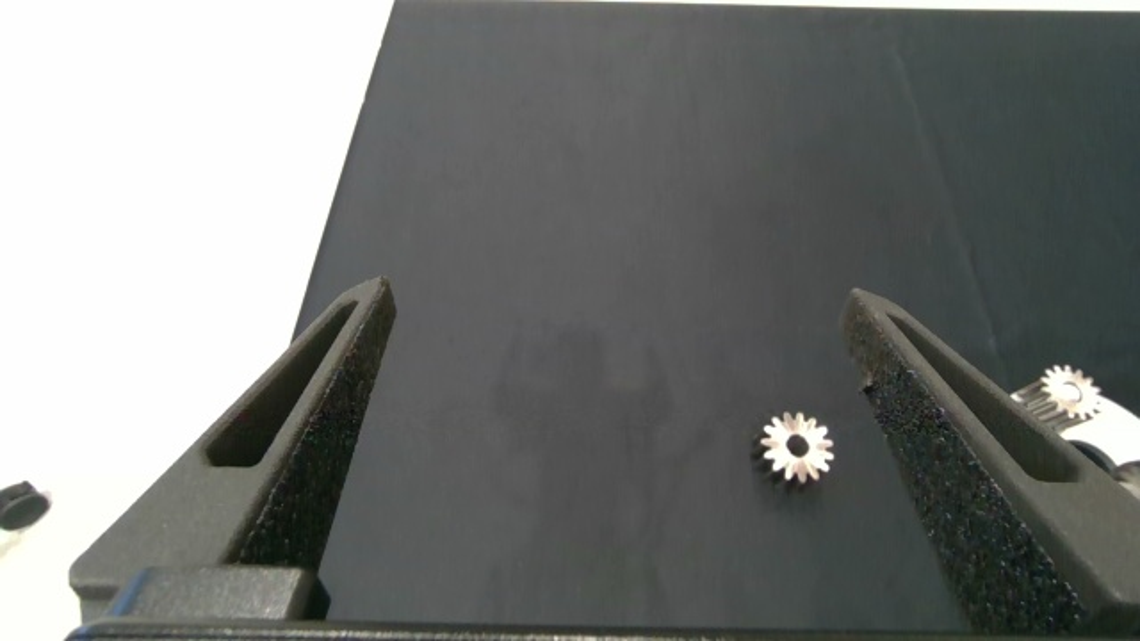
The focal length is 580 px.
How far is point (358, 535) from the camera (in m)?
0.407
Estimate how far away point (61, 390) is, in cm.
45.5
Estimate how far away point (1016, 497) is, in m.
0.075
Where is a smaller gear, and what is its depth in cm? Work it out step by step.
Location: (793, 446)
Endpoints: (771, 424), (822, 471)
Size in pixels = √((822 - 771)² + (471 - 424)²) = 69 px
Actual size ≈ 4.8 cm
Depth = focal length × actual size / size in pixels = 580 × 4.8 / 69 = 40.3 cm
